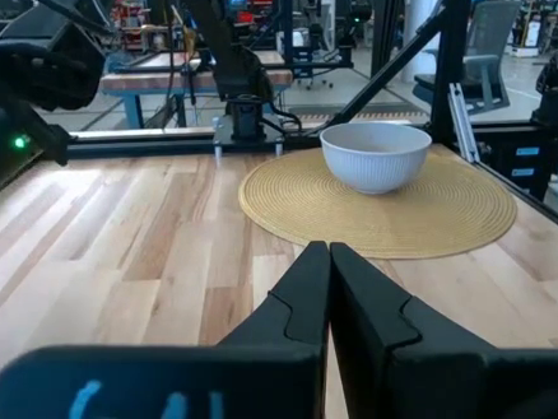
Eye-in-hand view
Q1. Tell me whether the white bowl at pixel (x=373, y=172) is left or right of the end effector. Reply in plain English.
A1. To grasp the white bowl at pixel (x=373, y=172), the jaws have to slide right.

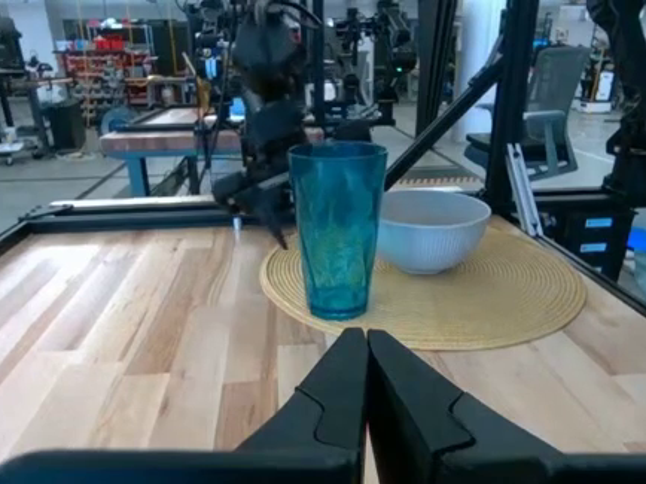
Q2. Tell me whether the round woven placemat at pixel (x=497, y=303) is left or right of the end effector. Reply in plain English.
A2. To grasp the round woven placemat at pixel (x=497, y=303), the jaws have to slide right.

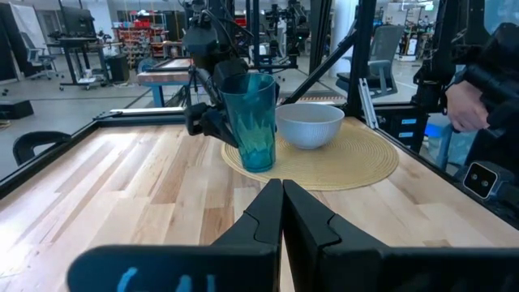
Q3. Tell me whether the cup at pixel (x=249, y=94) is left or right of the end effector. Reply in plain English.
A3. To grasp the cup at pixel (x=249, y=94), the jaws have to slide left.

